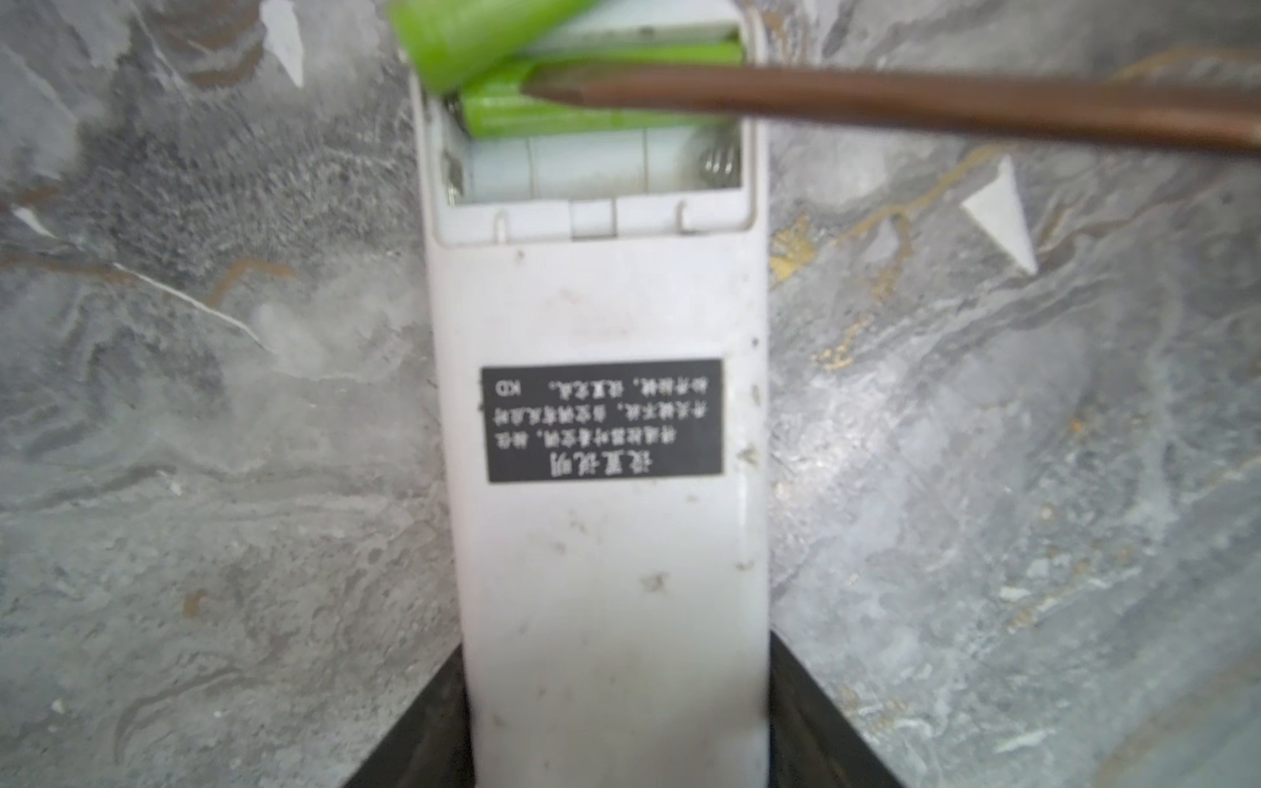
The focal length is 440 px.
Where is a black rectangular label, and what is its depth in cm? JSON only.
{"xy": [580, 422], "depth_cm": 6.7}
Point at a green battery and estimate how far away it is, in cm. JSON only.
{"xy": [496, 113], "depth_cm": 6.6}
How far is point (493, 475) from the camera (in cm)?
6.9
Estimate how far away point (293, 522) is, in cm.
9.8
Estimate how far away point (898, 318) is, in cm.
8.4
